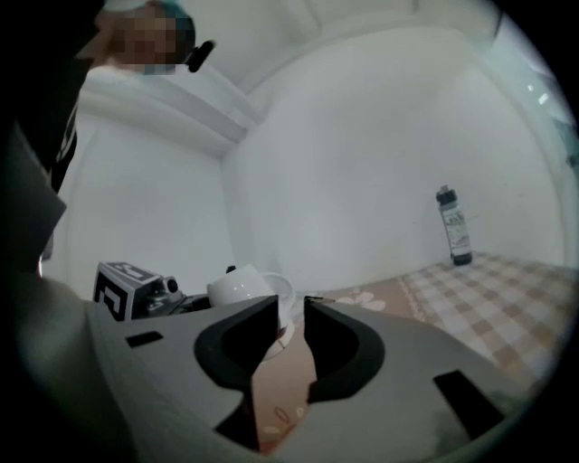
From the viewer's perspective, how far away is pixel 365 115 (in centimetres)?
48.7

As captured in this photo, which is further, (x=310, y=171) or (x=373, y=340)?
(x=310, y=171)

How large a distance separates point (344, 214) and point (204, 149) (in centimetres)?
114.2

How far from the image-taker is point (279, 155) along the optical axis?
2.375 feet

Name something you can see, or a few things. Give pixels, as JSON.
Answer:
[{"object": "cup", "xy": [240, 290]}]

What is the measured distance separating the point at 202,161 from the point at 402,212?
1274 mm

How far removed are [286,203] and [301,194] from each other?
0.09 metres

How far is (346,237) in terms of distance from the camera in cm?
54.8

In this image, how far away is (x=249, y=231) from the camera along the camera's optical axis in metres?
0.83

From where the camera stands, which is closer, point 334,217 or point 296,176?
point 334,217

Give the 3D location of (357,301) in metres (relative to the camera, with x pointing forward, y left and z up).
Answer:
(0.378, -0.214, -0.232)

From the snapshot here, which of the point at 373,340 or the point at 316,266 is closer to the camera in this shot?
the point at 373,340

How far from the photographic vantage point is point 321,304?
8.7cm

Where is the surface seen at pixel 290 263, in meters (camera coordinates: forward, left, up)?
(0.680, -0.001, -0.177)

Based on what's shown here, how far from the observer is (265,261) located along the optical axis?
76.4cm

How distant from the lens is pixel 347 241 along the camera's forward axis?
54.5cm

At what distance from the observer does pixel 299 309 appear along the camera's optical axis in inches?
17.88

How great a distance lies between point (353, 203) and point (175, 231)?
35.90 inches
